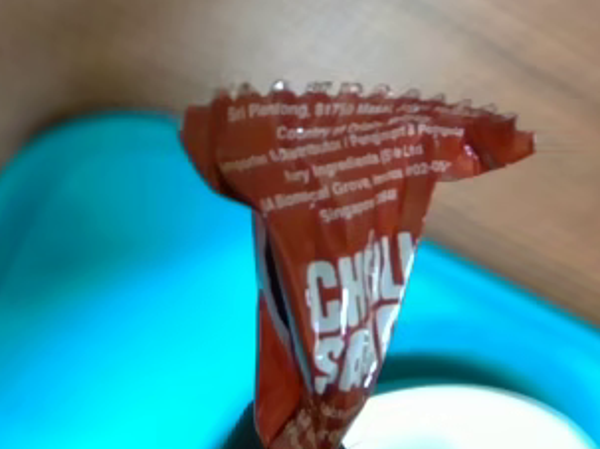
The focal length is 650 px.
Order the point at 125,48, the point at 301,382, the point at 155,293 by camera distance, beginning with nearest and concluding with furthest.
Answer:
the point at 301,382, the point at 125,48, the point at 155,293

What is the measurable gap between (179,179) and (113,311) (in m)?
0.053

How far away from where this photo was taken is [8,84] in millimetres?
198

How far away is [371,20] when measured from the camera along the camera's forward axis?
0.695 ft

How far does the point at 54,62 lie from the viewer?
0.650 feet

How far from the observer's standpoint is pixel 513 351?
0.262 metres

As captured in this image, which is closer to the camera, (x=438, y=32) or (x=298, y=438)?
(x=298, y=438)

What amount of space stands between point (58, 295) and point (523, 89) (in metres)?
0.178

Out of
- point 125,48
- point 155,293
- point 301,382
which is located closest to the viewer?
point 301,382

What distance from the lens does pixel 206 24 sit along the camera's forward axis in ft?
0.666

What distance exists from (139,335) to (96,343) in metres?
0.015

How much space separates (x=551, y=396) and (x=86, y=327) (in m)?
0.190

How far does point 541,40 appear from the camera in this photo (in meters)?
0.225

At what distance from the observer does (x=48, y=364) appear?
0.227m

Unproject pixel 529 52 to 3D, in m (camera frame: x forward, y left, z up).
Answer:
(0.226, -0.081, 0.061)

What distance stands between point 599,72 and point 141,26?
0.162 metres

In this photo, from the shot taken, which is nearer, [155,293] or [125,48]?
[125,48]

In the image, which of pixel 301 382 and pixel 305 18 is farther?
pixel 305 18

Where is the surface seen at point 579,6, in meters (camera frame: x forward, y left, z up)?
(0.223, -0.097, 0.076)

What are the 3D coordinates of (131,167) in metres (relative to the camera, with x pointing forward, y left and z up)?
(0.209, 0.055, 0.019)

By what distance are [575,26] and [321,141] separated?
0.190 metres

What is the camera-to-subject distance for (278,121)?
2.83 inches

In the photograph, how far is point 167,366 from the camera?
0.236 meters
